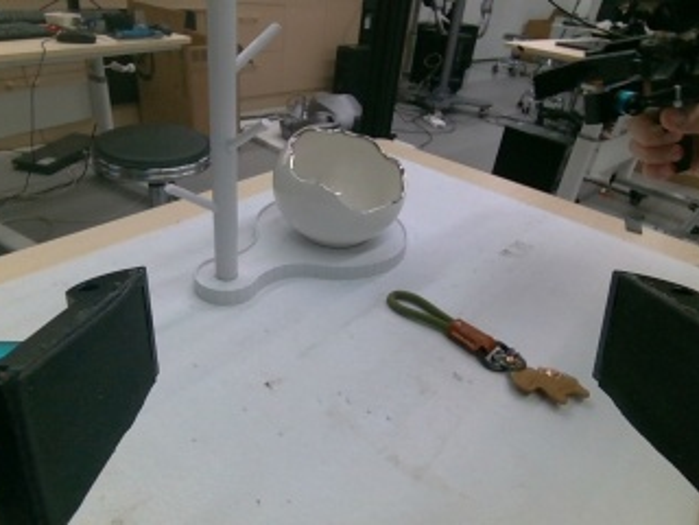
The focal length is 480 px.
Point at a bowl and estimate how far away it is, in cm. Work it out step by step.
Position in the image: (363, 184)
Edge pixels: (274, 187), (403, 187)
Size in the image = 403 − 274 = 129 px
Actual size ≈ 13.3 cm
Distance = focal length × actual size ÷ size in the image = 480 × 13.3 ÷ 129 = 49.5 cm
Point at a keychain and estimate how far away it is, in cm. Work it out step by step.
Position in the image: (547, 381)
Edge pixels: (387, 301), (571, 397)
Size in the image = √((571 − 387)² + (397 − 301)²) = 208 px
Actual size ≈ 16.6 cm
Distance = focal length × actual size ÷ size in the image = 480 × 16.6 ÷ 208 = 38.3 cm
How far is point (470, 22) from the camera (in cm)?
394.5
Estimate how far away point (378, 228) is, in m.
0.47
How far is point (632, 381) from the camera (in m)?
0.08
